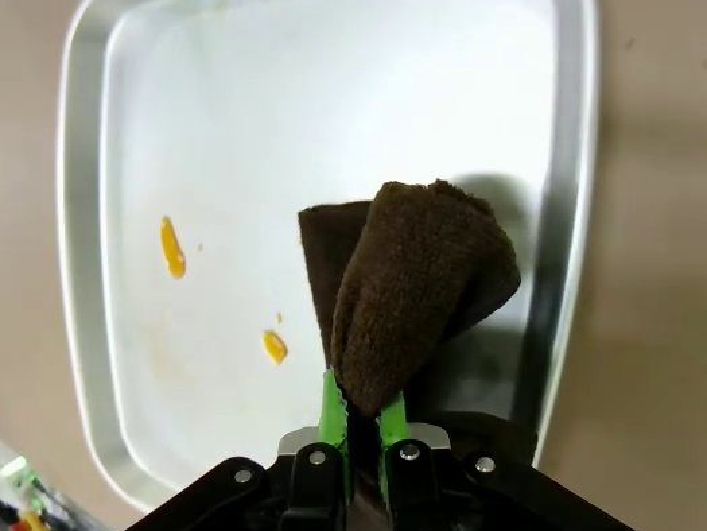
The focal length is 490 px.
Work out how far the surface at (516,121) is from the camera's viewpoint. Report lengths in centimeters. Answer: 18.6 centimeters or so.
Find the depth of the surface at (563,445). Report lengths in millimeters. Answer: The surface at (563,445) sits about 204 millimeters away.
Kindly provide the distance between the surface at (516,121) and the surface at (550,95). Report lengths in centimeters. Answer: Roughly 1.8 centimeters in a straight line.
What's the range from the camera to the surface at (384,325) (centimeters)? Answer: The depth is 12.4 centimeters.
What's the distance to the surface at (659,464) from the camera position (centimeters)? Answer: Depth: 18.5 centimeters.
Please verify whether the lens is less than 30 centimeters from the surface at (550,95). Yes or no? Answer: yes
